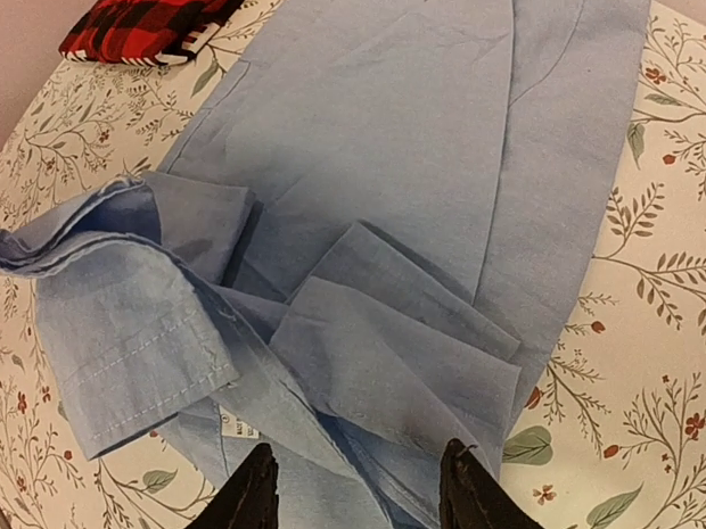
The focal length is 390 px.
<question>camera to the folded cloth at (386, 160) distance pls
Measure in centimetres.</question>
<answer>19.1</answer>
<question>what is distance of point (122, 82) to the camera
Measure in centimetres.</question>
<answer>31.1</answer>
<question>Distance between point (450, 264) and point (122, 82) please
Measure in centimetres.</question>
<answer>35.7</answer>
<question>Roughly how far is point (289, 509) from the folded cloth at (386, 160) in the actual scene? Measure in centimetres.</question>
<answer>17.5</answer>
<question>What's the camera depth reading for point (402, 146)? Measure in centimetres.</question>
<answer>19.1</answer>
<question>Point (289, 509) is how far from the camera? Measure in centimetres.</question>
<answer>15.2</answer>
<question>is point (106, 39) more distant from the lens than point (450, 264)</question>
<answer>yes</answer>
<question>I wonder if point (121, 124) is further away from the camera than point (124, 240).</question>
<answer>yes</answer>
